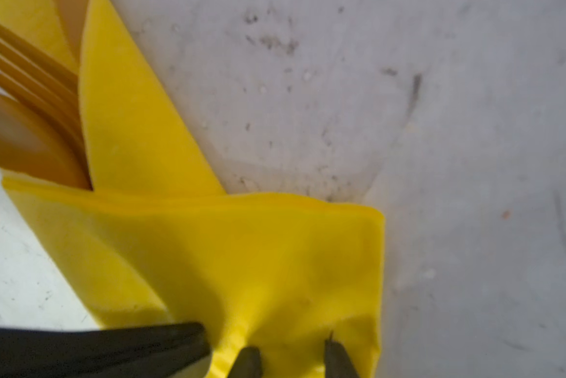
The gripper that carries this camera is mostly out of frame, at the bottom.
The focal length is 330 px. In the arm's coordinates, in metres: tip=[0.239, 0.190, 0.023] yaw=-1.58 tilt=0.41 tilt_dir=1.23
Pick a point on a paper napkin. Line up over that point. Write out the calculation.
Paper napkin: pixel (282, 256)
Going straight down, the gripper lands at: (283, 362)
Gap right in the picture: about 0.000 m
Gap up in the picture: about 0.033 m
Picture right, in the arm's axes = (cos(yaw), sin(yaw)) = (cos(-1.58), sin(-1.58)) = (-0.009, -1.000)
Picture up, in the arm's axes = (-sin(yaw), cos(yaw)) = (1.000, -0.009)
Move = gap right * picture right + gap up * picture up = 0.000 * (-0.009, -1.000) + 0.033 * (1.000, -0.009) = (0.033, 0.000) m
Target = tip + move = (0.239, 0.190) + (0.033, 0.000) = (0.272, 0.190) m
Distance to move = sqrt(0.033^2 + 0.000^2) = 0.033 m
Already lined up (within 0.02 m)? 0.033 >= 0.02, so no
